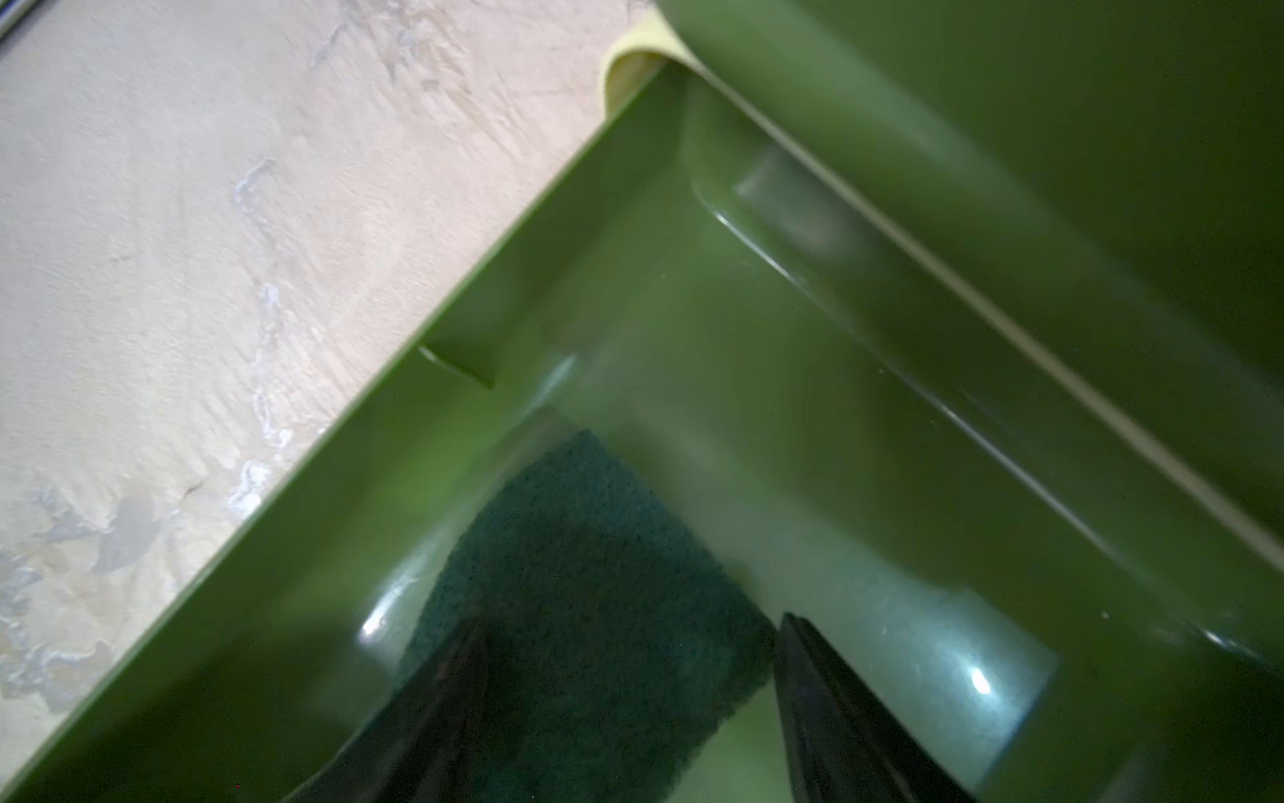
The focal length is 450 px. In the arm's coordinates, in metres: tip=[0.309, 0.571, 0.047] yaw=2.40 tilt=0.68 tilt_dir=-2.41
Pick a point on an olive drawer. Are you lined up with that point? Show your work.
Olive drawer: pixel (452, 452)
Spot straight below the gripper: (634, 646)
Error right in the image ≈ -0.047 m
Error up in the image ≈ 0.041 m
Image right, in the arm's axes = (cos(yaw), sin(yaw)) = (cos(2.40), sin(2.40)) = (-0.737, 0.675)
Image up, in the arm's axes = (-sin(yaw), cos(yaw)) = (-0.675, -0.737)
Move = error right × image right + error up × image up = -0.047 × (-0.737, 0.675) + 0.041 × (-0.675, -0.737) = (0.007, -0.062) m
New position = tip + move = (0.309, 0.571) + (0.007, -0.062) = (0.316, 0.509) m
Distance to move = √(0.007² + (-0.062)²) = 0.062 m
Lined up (within 0.02 m)? 0.062 ≥ 0.02, so no
